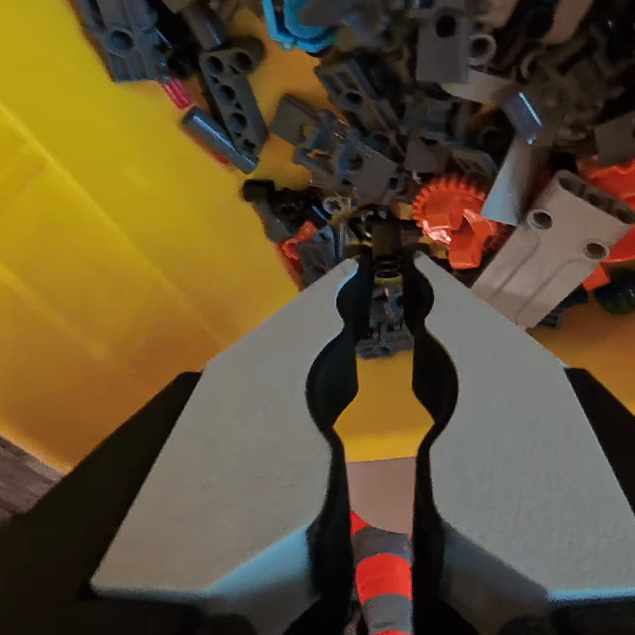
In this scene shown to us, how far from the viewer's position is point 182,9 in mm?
149

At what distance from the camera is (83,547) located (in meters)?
0.073

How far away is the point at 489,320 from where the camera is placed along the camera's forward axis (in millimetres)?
104

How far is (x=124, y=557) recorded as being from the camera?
7.1 cm

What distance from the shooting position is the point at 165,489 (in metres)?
0.079

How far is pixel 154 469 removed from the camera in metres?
0.083

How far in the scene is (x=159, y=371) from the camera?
0.163m

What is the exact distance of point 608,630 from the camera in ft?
0.188
